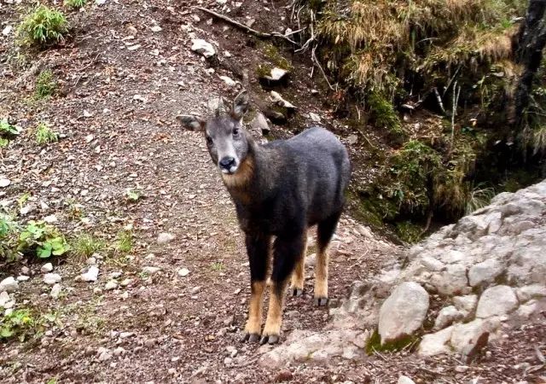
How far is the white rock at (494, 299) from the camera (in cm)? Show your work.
Endpoints: (477, 302), (518, 302)
True span ≈ 26.1 cm
Span in the image = 518 − 477 = 41 px
Focal length ≈ 590 px
Distance = focal length × true span / span in the image = 590 × 26.1 / 41 = 375.6 cm
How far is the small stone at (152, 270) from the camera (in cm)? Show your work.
Endpoints: (142, 269), (159, 270)
True span ≈ 17.9 cm
Span in the image = √((159 − 142)² + (270 − 269)²) = 17 px
Distance = focal length × true span / span in the image = 590 × 17.9 / 17 = 621.2 cm
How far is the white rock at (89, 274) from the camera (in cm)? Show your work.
Endpoints: (81, 274), (98, 274)
True span ≈ 18.3 cm
Span in the image = 98 − 81 = 17 px
Distance = focal length × true span / span in the image = 590 × 18.3 / 17 = 635.1 cm
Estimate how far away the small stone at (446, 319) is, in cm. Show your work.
Endpoints: (433, 327), (463, 312)
True span ≈ 22.6 cm
Span in the image = √((463 − 433)² + (327 − 312)²) = 34 px
Distance = focal length × true span / span in the image = 590 × 22.6 / 34 = 392.2 cm
